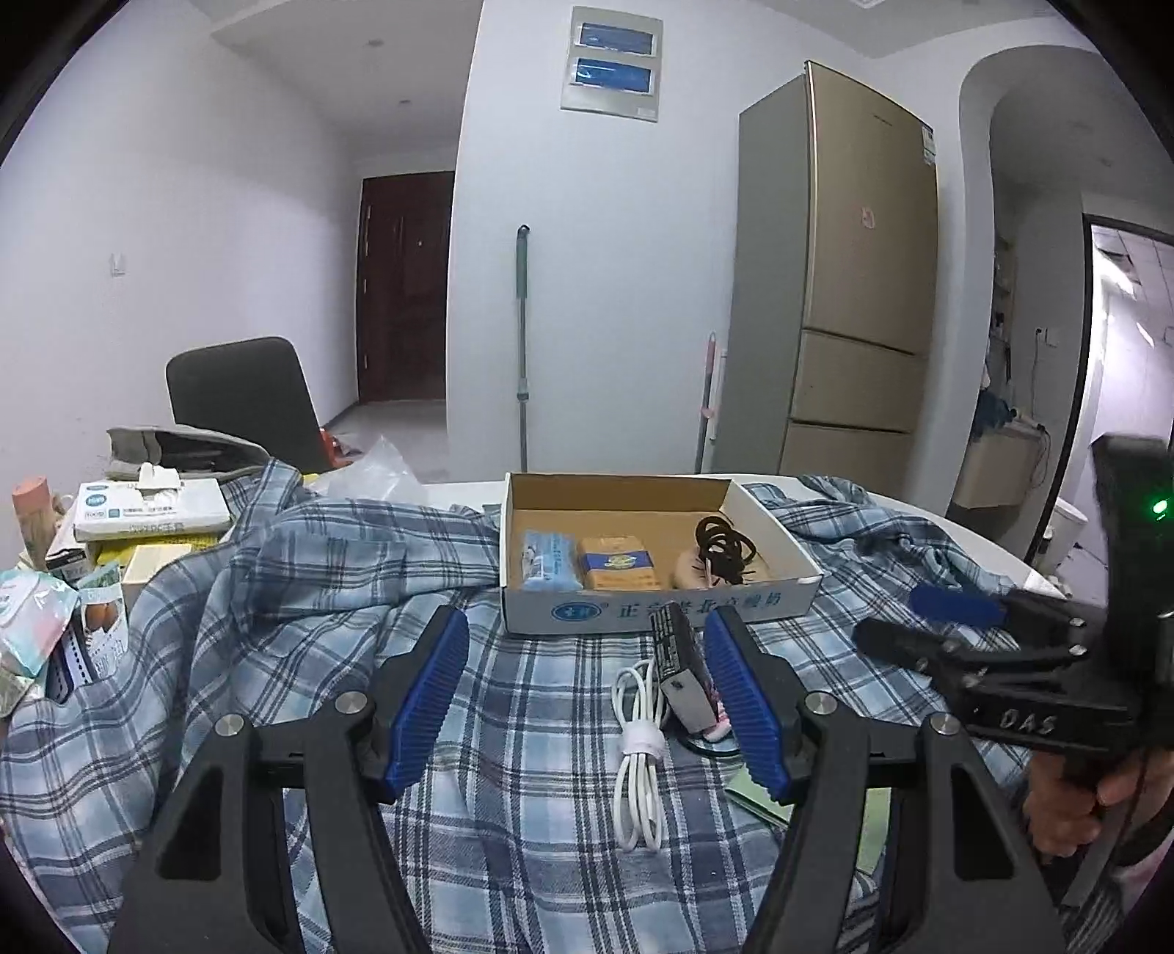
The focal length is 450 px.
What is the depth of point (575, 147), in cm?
113.1
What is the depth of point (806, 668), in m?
0.269
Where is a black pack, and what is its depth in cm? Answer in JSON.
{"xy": [679, 672], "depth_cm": 20.3}
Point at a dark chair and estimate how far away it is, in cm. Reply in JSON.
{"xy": [250, 401], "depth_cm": 72.0}
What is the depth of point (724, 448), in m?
1.531
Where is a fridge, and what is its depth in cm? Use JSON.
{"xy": [844, 279], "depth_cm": 93.8}
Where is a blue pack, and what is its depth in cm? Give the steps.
Pixel: (547, 558)
Opposite edges: (520, 559), (577, 563)
Size in pixels = sqrt((577 - 520)^2 + (563 - 559)^2) = 57 px
Real size ≈ 4.1 cm
Distance from the camera = focal length * real size / size in pixels = 450 * 4.1 / 57 = 32.4 cm
